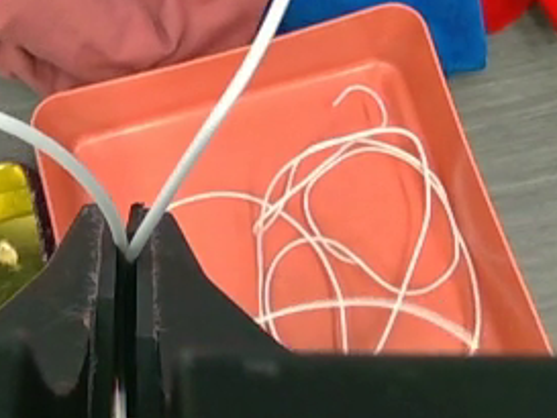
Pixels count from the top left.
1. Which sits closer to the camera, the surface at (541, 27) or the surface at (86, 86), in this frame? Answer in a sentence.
For the surface at (541, 27) versus the surface at (86, 86), closer to the camera is the surface at (86, 86).
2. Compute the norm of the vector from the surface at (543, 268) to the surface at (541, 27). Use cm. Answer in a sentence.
The direct distance between the surface at (543, 268) and the surface at (541, 27) works out to 12.1cm.
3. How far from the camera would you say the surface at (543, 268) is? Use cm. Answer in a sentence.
From the lens, the surface at (543, 268) is about 39.5cm away.
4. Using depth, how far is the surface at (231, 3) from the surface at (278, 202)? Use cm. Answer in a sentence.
distance from the surface at (231, 3) to the surface at (278, 202) is roughly 9.9cm
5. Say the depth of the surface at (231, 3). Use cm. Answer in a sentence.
From where the picture was taken, the surface at (231, 3) is about 37.2cm away.
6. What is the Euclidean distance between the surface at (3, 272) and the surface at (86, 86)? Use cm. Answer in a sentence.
The 3D distance between the surface at (3, 272) and the surface at (86, 86) comes to 11.0cm.
